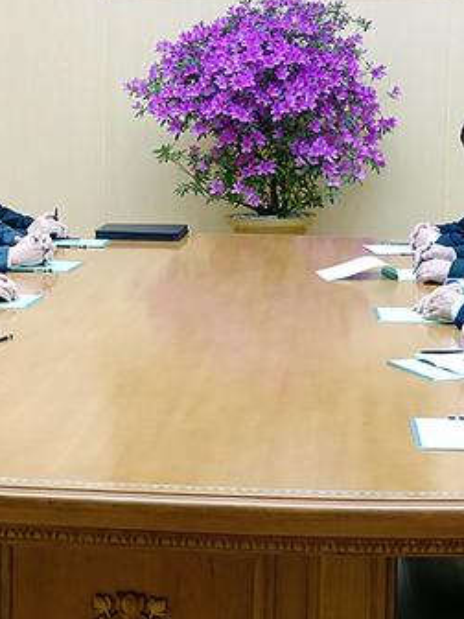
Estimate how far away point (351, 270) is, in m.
4.711
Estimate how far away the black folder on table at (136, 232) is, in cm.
586.7
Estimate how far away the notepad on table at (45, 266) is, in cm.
476.0
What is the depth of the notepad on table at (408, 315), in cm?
375.2
